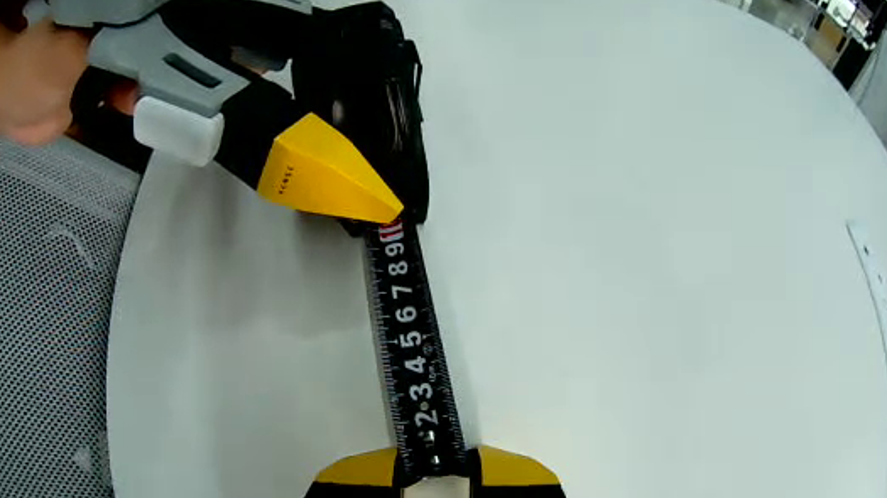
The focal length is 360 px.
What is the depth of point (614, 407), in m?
0.127
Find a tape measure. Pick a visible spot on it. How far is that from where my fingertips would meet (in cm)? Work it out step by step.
Where the fingertips would meet: pixel (448, 435), depth: about 12.5 cm
Tape measure: pixel (418, 385), depth: about 11.2 cm
Ahead = object depth - fingertip depth = 11.2 - 12.5 = -1.3 cm
Right of the fingertips: about -1.0 cm
Down from the fingertips: about -2.5 cm
Distance = sqrt(ahead^2 + right^2 + down^2) = sqrt((-1.3)^2 + (-1.0)^2 + (-2.5)^2) = 3.0 cm
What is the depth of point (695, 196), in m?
0.163
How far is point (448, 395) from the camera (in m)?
0.111
